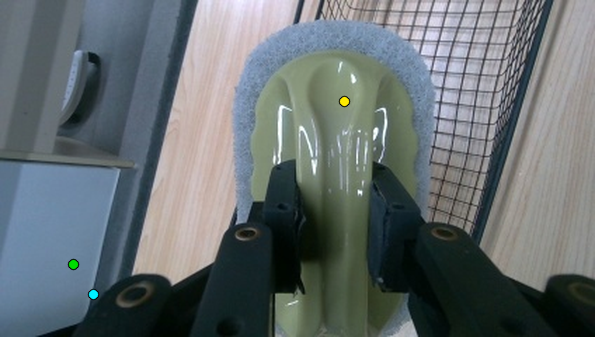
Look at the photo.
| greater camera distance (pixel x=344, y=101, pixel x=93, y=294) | pixel x=93, y=294 |
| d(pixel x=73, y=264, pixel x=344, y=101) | 159.4 cm |
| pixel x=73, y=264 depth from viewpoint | 128.3 cm |
